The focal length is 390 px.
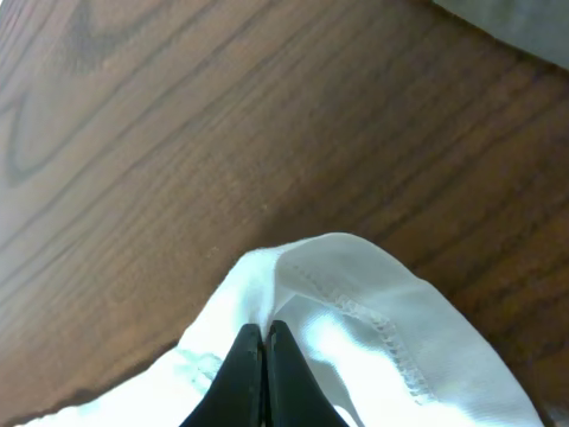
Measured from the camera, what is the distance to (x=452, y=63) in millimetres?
93

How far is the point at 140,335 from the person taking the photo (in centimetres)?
16.0

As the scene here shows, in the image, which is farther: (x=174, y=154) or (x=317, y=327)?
(x=174, y=154)

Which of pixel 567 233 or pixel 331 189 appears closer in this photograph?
pixel 567 233

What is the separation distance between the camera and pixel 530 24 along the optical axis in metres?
0.084

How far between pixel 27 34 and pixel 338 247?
0.210m

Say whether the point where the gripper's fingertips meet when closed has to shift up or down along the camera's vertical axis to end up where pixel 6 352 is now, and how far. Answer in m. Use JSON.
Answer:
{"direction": "down", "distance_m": 0.053}

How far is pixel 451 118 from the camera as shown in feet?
0.308

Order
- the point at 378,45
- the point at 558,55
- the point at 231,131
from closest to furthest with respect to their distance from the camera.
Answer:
the point at 558,55 < the point at 378,45 < the point at 231,131

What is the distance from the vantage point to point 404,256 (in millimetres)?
101

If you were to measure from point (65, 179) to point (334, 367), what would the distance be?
0.158 meters

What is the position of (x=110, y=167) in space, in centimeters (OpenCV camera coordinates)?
(-7.7, -2.0, 16.5)

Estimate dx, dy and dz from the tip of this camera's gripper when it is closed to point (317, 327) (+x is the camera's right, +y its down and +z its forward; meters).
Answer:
(0.014, -0.003, 0.011)

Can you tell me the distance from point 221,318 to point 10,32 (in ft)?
0.692

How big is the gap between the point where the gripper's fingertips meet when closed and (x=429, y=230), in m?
0.051

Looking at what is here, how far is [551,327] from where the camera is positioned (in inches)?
3.36

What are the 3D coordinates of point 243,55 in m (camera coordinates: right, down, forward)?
(-0.014, -0.052, 0.125)

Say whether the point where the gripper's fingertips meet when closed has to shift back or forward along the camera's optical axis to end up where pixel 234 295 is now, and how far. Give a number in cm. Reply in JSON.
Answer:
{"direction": "forward", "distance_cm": 3.1}

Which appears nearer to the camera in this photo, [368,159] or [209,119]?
[368,159]

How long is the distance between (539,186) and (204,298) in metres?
0.106

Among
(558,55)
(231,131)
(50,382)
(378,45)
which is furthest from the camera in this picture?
(50,382)

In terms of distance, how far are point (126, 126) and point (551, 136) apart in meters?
0.146

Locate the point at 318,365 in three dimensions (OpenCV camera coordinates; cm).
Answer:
(0.9, 4.2, 10.7)

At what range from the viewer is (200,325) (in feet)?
0.455

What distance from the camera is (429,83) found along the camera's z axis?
0.096 metres

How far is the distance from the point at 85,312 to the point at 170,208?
0.263 ft

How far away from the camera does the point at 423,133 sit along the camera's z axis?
3.82 inches
